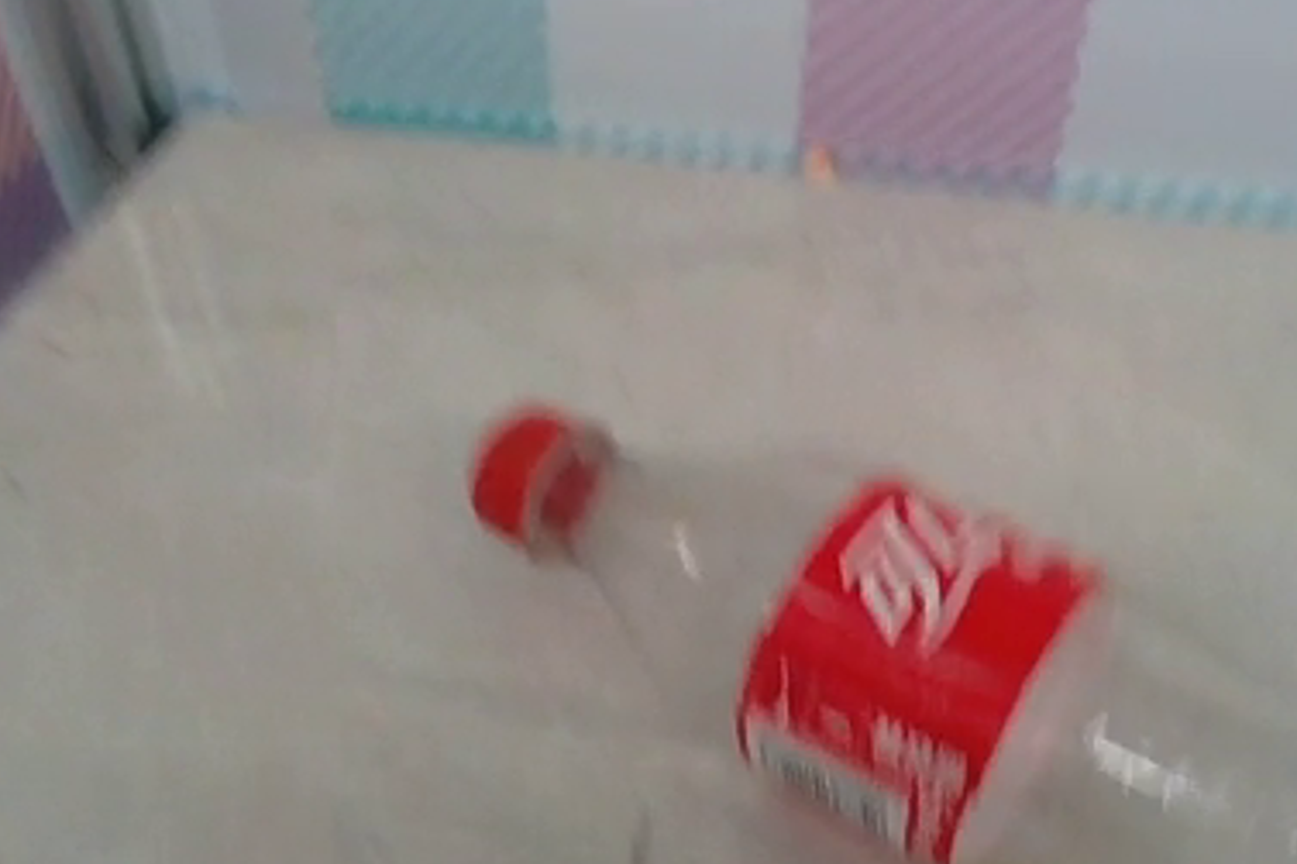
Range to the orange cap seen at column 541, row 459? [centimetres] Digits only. 28.5
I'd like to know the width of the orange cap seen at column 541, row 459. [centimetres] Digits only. 2.4
